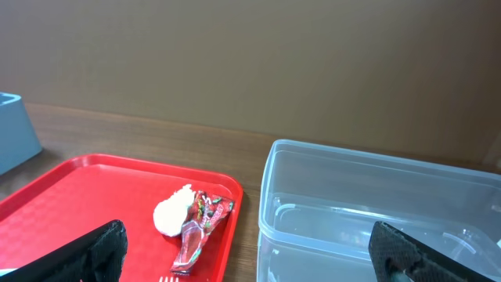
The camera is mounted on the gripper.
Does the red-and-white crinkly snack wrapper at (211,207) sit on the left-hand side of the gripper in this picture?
yes
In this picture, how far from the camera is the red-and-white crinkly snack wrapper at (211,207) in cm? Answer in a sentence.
That's 35.5cm.
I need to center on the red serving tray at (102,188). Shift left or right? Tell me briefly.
From what I can see, left.
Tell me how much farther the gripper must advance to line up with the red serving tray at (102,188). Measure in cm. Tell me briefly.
About 25.0cm.
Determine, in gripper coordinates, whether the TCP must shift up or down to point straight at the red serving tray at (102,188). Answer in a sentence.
Move down.
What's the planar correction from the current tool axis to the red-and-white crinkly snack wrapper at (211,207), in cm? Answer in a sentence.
You'd move 5.2cm left and 16.2cm down.
